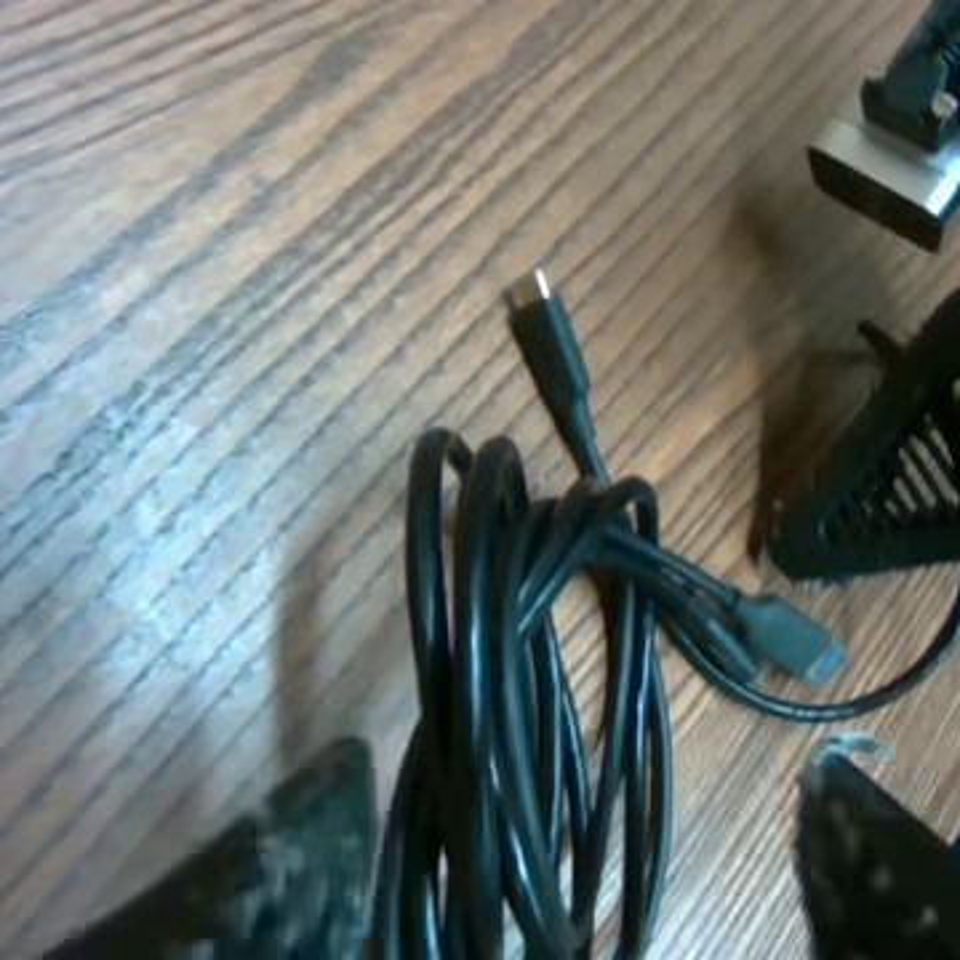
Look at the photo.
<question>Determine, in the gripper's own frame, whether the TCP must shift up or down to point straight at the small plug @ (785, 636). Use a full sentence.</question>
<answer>In the gripper's own frame, the vertical direction toward the small plug @ (785, 636) is down.</answer>
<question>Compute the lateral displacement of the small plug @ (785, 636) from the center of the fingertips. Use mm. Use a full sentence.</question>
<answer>The lateral shift required before the jaws line up with the small plug @ (785, 636) is 49 mm right.</answer>
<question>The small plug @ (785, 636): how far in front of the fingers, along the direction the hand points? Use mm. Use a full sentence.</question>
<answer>The small plug @ (785, 636) lies ahead of the gripper tips, along the gripper axis, by 114 mm.</answer>
